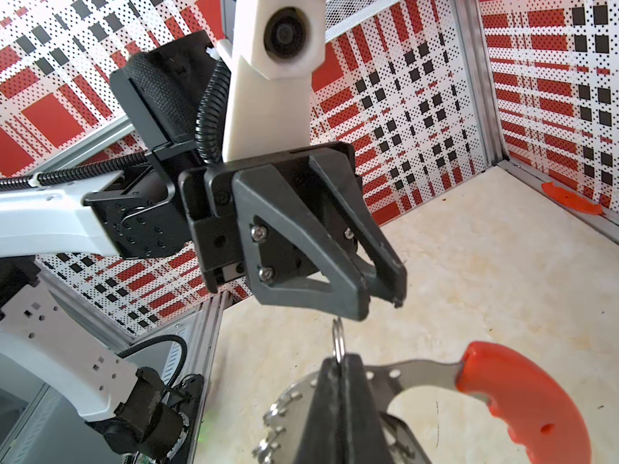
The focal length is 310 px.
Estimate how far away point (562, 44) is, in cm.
44.4
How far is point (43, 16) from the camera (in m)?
0.492
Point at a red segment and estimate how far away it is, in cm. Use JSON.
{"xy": [523, 404], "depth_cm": 11.8}
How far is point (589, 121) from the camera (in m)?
0.468
